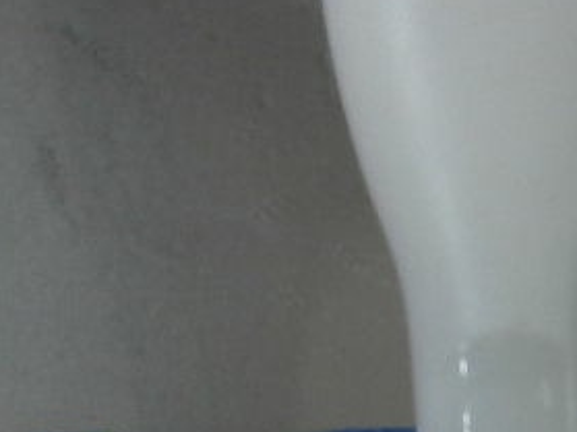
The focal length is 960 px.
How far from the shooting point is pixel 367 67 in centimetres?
11.6

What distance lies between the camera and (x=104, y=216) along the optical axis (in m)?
0.176

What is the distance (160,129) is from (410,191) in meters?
0.066

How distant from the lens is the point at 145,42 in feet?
0.543

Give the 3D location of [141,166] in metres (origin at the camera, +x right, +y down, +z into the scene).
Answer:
(-0.025, -0.008, 0.173)

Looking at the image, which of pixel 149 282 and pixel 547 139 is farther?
pixel 149 282

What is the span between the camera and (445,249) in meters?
0.118

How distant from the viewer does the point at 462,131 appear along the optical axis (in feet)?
0.374

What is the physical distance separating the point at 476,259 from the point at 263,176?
6.3cm

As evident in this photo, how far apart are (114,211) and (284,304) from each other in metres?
0.035

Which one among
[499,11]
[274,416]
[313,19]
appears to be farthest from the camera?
[274,416]

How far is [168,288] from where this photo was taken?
181 millimetres

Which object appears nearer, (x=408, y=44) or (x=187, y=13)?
(x=408, y=44)

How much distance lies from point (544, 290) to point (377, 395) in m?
0.076

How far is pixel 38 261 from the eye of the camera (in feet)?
0.589

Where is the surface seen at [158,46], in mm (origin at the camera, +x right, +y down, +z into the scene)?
(-21, -28, 166)

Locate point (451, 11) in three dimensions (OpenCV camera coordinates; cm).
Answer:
(1.9, -2.4, 11.2)

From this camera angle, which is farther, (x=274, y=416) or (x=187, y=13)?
(x=274, y=416)

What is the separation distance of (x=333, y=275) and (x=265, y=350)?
0.067 ft

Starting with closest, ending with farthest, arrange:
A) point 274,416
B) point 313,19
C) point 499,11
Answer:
point 499,11 → point 313,19 → point 274,416

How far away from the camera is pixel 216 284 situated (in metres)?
0.180

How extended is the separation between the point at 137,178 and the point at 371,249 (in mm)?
43

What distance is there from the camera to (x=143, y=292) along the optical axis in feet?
0.595
